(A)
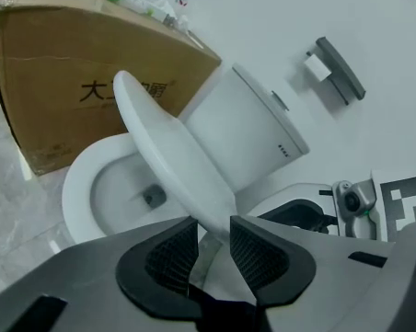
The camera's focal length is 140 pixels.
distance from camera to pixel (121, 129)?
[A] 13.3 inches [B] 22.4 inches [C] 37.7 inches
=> B
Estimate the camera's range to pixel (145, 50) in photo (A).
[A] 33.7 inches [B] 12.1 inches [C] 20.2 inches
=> B
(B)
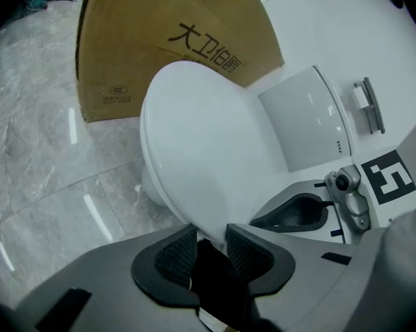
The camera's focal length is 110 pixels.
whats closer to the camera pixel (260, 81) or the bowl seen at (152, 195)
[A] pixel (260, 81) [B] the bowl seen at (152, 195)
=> B
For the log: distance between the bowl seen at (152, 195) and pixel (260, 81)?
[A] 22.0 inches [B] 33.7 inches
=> B
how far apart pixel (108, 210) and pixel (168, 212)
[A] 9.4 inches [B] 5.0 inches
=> A
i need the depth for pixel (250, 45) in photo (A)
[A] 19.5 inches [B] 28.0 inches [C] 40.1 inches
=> A
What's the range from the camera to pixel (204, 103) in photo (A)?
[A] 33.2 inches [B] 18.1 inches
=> B
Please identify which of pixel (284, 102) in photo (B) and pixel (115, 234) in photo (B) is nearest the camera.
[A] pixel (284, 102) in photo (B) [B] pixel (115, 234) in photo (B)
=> B
